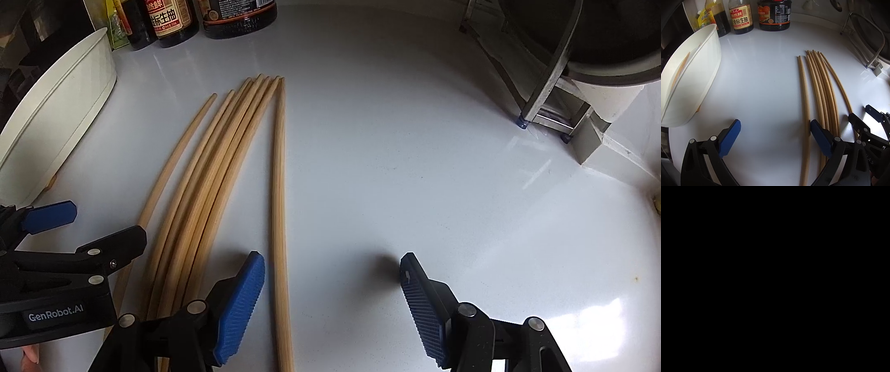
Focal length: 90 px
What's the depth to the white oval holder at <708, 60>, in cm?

10.1

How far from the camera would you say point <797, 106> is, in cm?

12.5

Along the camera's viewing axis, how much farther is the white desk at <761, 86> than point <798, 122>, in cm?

2.2

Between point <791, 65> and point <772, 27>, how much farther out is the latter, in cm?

4.4

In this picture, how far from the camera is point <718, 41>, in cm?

12.9

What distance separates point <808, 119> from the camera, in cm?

11.5

